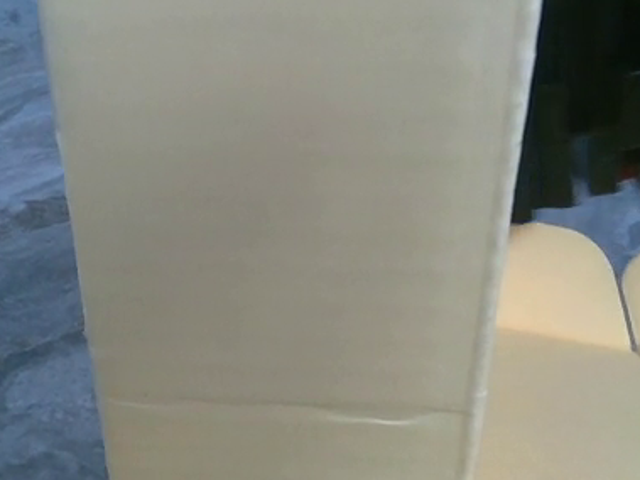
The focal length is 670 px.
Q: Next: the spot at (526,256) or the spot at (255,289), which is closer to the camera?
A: The spot at (255,289).
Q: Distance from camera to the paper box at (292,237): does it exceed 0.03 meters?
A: yep
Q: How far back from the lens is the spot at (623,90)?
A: Somewhere near 0.158 meters.
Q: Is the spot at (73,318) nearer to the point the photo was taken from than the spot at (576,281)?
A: nope
